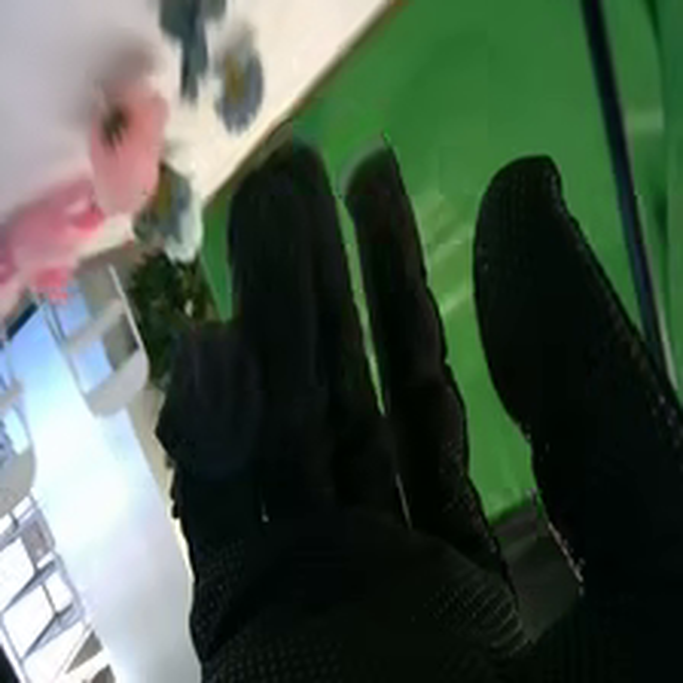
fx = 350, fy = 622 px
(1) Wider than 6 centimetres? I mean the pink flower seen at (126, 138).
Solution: No
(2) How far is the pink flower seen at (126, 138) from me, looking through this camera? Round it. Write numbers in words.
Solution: Eighteen centimetres
